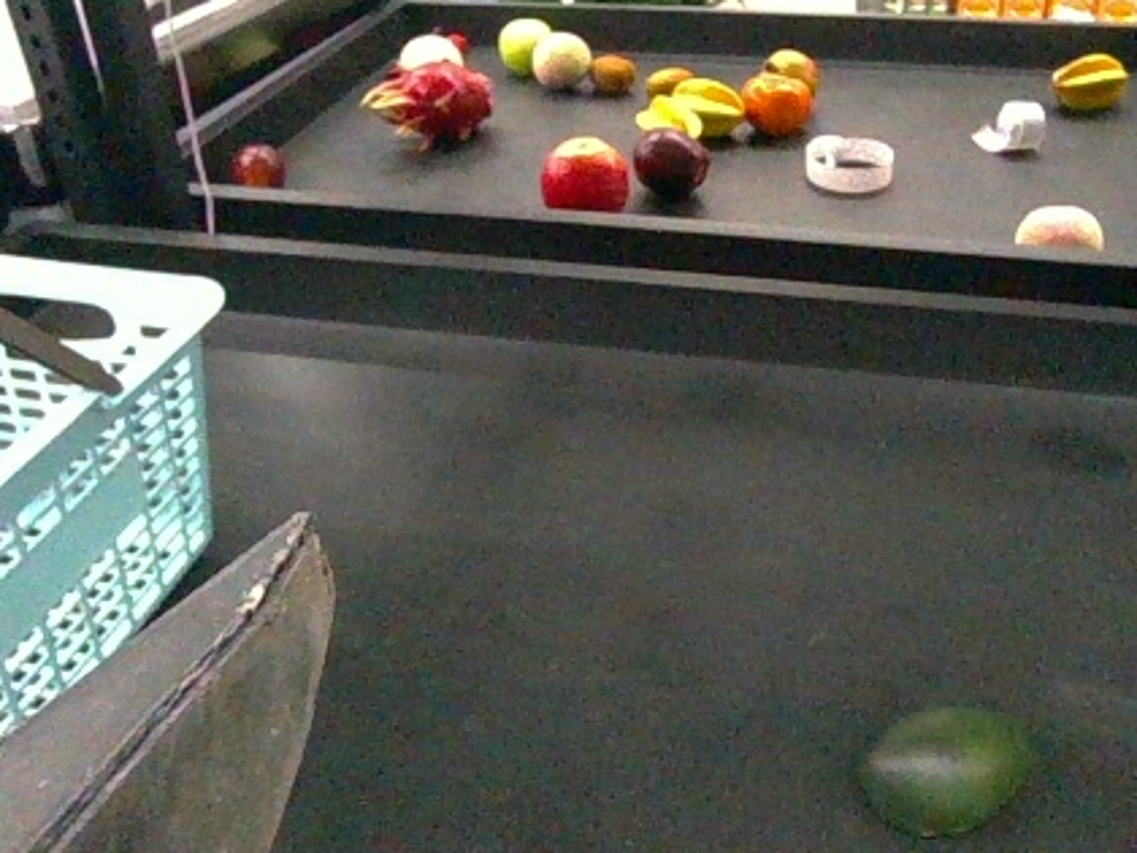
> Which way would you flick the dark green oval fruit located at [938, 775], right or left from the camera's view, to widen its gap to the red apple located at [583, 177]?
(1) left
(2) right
2
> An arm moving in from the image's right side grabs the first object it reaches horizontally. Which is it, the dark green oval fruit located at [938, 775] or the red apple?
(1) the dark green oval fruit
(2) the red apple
1
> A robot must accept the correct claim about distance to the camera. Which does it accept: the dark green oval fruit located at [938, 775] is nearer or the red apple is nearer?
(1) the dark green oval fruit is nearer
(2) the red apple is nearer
1
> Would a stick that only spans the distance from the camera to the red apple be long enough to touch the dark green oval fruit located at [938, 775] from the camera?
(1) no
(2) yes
2
